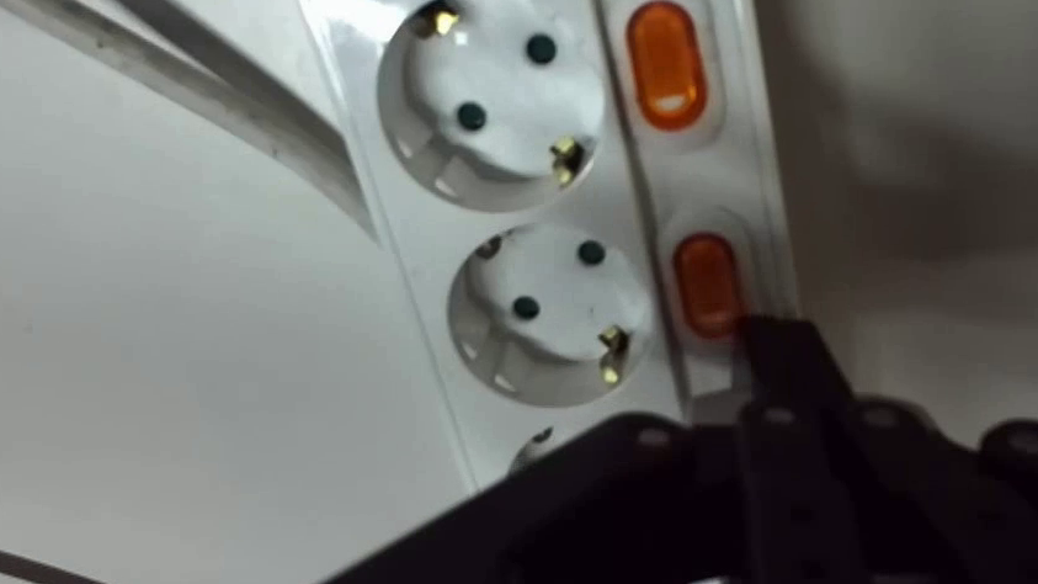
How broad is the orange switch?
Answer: 12 millimeters
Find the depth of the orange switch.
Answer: 170 millimeters
